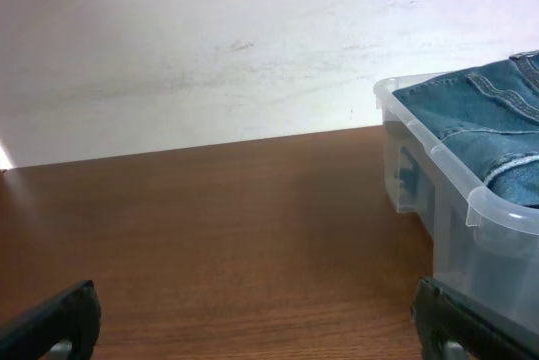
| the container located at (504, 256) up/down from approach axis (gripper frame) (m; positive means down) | 0.05 |
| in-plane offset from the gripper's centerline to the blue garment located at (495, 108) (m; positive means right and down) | 0.21, 0.00 |
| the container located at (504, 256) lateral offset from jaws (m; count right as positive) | 0.14 |
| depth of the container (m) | 0.19 |
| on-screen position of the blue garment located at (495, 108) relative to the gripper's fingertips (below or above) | above |
